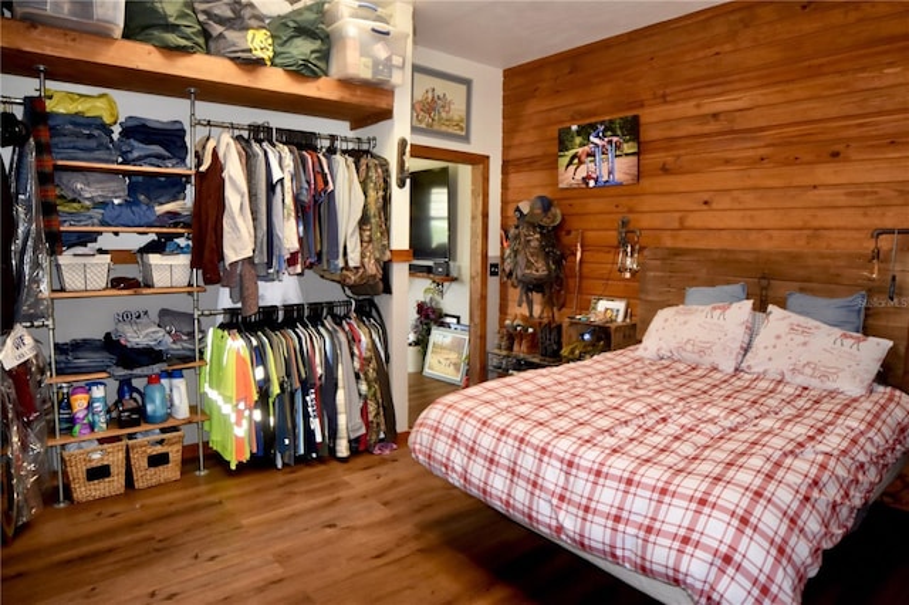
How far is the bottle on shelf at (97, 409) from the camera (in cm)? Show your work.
Edges: (96, 381), (100, 432)
Physical span ≈ 26.1 cm
Apparent span = √((100 - 96)² + (432 - 381)²) = 51 px
Focal length ≈ 590 px
Distance from the camera = focal length · physical span / apparent span = 590 · 26.1 / 51 = 301.9 cm
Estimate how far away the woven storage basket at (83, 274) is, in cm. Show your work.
Edges: (56, 266), (111, 266)
Physical span ≈ 27.0 cm
Apparent span = 111 - 56 = 55 px
Distance from the camera = focal length · physical span / apparent span = 590 · 27.0 / 55 = 289.6 cm
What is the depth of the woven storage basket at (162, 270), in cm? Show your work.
Edges: (140, 270), (191, 270)
Physical span ≈ 27.3 cm
Apparent span = 191 - 140 = 51 px
Distance from the camera = focal length · physical span / apparent span = 590 · 27.3 / 51 = 315.8 cm
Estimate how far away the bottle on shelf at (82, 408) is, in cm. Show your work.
Edges: (78, 385), (81, 435)
Physical span ≈ 25.5 cm
Apparent span = √((81 - 78)² + (435 - 385)²) = 50 px
Distance from the camera = focal length · physical span / apparent span = 590 · 25.5 / 50 = 300.9 cm
